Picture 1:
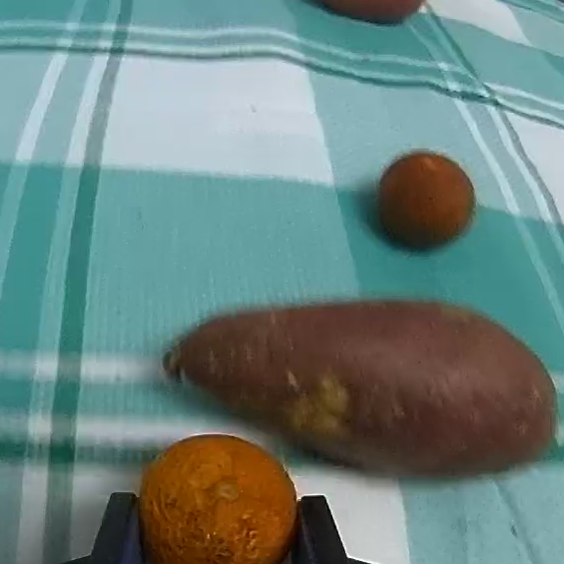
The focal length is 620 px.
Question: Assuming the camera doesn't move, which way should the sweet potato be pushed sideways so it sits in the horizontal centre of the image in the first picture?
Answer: left

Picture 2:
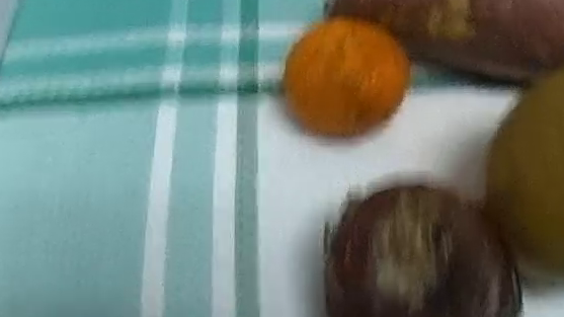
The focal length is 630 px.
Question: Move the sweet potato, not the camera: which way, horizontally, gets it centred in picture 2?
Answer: left

